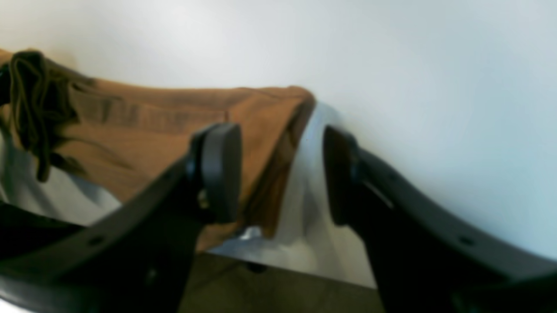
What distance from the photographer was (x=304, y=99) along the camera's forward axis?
0.170 metres

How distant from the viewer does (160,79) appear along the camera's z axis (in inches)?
8.45

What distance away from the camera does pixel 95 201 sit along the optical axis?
0.851ft

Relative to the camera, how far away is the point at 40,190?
286 mm

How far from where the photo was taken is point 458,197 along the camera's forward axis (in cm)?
15.1

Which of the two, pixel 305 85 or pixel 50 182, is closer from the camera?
pixel 305 85

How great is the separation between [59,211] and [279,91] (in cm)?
30.3

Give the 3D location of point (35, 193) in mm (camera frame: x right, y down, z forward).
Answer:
(-302, 46, 290)

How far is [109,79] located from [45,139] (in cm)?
8.5

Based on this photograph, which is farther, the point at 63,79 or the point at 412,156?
the point at 63,79

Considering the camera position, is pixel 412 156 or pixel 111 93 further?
pixel 111 93

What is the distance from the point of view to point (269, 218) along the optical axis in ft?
0.603

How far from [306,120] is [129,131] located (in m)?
0.159

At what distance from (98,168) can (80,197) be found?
87mm

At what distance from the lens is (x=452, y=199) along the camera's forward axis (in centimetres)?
15.2

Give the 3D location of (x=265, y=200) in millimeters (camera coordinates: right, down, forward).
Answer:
(-10, 33, 179)

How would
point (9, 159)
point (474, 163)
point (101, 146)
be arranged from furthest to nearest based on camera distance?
point (9, 159) → point (101, 146) → point (474, 163)

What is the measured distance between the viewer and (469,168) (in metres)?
0.149

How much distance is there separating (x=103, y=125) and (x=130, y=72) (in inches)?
2.20

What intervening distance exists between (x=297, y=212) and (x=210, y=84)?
12.7 cm

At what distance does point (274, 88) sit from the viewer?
18.1cm

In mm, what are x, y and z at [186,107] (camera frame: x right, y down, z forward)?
(-75, -40, 194)

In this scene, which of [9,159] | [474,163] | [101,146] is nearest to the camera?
[474,163]
